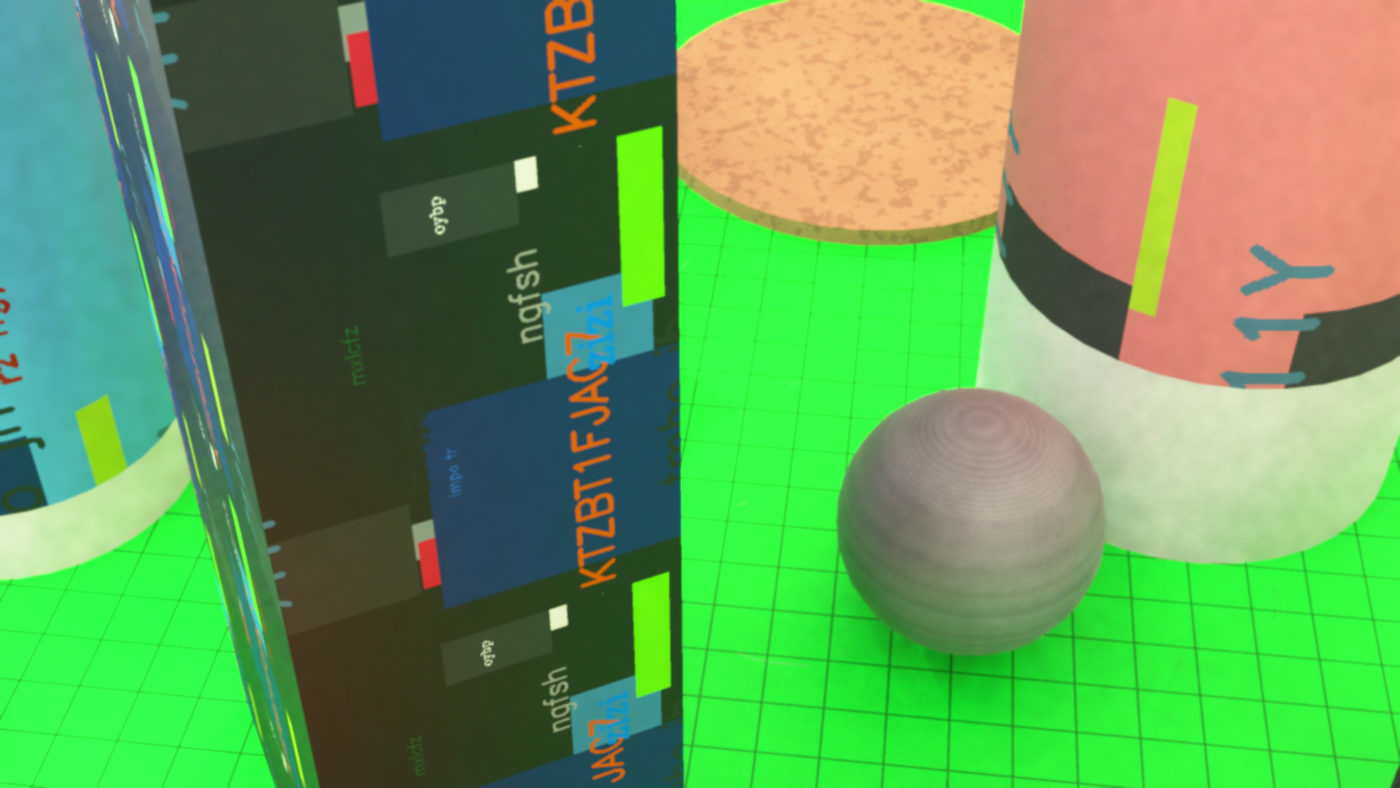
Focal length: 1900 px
Comparing the coaster at (x=849, y=119) and the ball at (x=971, y=521), the more distant object is the coaster.
Comparing the surface at (x=74, y=64) and the surface at (x=648, y=174), the more distant object is the surface at (x=74, y=64).
Comparing the surface at (x=460, y=623) and the surface at (x=1175, y=392), the more distant object is the surface at (x=1175, y=392).
Comparing the surface at (x=469, y=698) and the surface at (x=1057, y=533), the more distant object is the surface at (x=1057, y=533).
From the lens, the surface at (x=497, y=503) is about 7 in away.
Taking depth into account, the surface at (x=460, y=623) and the ball at (x=971, y=521) are 5 in apart.
The distance from the coaster at (x=849, y=119) to the surface at (x=648, y=174) is 11 in.
